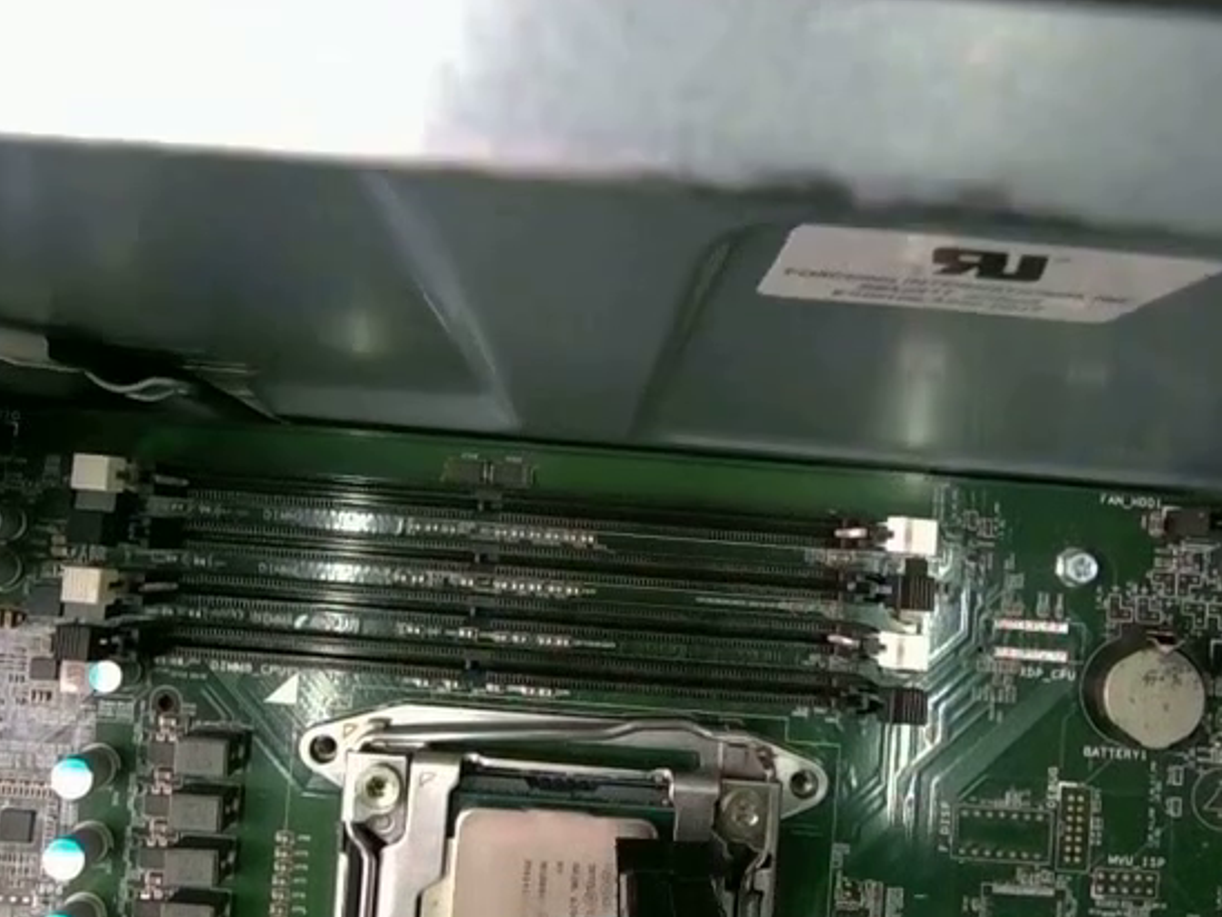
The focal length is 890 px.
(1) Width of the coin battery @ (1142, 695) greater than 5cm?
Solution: no
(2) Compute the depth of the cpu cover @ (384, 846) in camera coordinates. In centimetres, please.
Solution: 16.7cm or so.
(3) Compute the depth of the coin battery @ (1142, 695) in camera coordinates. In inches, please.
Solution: Roughly 6.7in from the viewpoint.
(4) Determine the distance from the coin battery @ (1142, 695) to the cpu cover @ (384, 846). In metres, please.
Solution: Close to 0.149m.
